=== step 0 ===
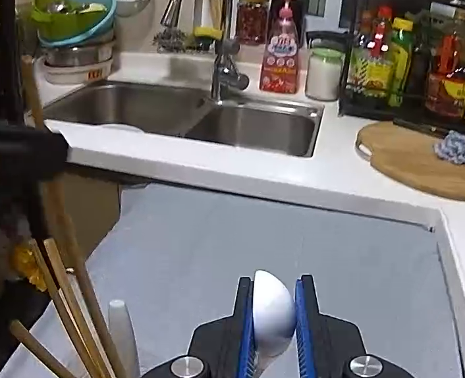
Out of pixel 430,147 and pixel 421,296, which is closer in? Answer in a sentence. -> From the camera's viewpoint, the closer of pixel 430,147 and pixel 421,296 is pixel 421,296.
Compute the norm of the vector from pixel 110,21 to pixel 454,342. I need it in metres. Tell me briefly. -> Straight-line distance, pixel 110,21 to pixel 454,342: 1.144 m.
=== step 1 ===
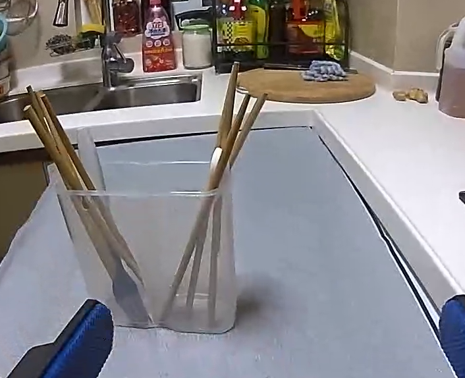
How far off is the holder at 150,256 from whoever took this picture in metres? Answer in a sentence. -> The estimated depth of the holder at 150,256 from the camera is 0.338 m.
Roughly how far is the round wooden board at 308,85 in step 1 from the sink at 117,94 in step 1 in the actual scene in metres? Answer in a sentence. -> The 3D distance between the round wooden board at 308,85 in step 1 and the sink at 117,94 in step 1 comes to 0.572 m.
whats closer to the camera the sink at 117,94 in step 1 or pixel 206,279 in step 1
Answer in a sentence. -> Between pixel 206,279 in step 1 and the sink at 117,94 in step 1, the nearer to the camera turns out to be pixel 206,279 in step 1.
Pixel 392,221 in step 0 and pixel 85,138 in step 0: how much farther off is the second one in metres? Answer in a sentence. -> The camera's distance to pixel 85,138 in step 0 is greater than its distance to pixel 392,221 in step 0 by 0.146 m.
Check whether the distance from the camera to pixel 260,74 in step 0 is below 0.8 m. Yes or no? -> no
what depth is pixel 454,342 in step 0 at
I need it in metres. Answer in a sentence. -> The camera sees pixel 454,342 in step 0 at a depth of 0.414 m.
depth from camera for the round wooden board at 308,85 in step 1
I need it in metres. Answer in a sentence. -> The camera sees the round wooden board at 308,85 in step 1 at a depth of 0.915 m.
